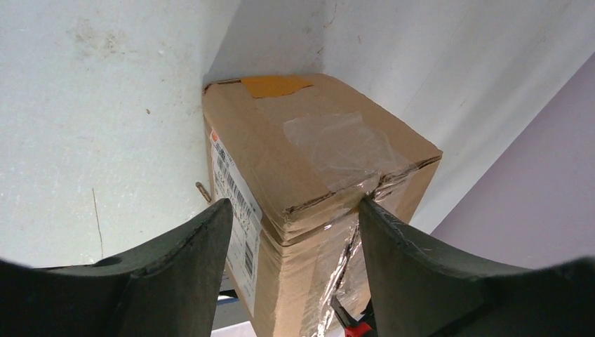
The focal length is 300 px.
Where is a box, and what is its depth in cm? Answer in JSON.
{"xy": [302, 155], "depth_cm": 14.3}
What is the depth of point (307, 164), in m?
0.139
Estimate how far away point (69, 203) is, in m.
0.190
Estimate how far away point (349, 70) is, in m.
0.252
